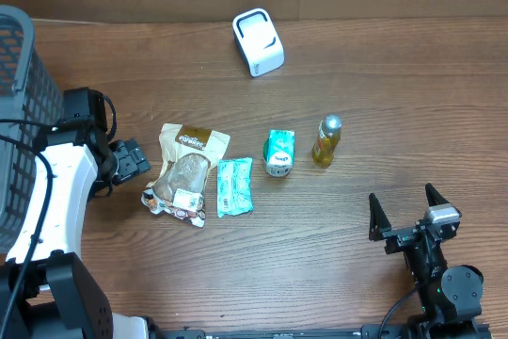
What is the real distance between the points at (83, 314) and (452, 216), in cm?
56.1
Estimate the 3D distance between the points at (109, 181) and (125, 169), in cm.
3.4
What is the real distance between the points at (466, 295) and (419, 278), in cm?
10.6
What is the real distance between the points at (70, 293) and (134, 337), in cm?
25.0
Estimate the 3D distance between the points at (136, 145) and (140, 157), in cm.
2.7
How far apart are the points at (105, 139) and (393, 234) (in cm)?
46.5
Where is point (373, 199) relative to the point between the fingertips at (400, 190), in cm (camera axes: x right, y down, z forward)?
-5.0, 1.4, -1.4
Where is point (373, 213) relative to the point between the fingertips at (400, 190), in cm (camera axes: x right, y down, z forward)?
-4.8, 3.9, -0.7
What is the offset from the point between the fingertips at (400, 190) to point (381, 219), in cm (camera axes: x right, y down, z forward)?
-4.6, 4.5, -4.8
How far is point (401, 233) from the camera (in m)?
0.688
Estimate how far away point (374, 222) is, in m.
0.746
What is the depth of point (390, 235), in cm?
69.8
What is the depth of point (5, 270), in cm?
41.7
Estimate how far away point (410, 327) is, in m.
0.708
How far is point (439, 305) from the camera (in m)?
0.631
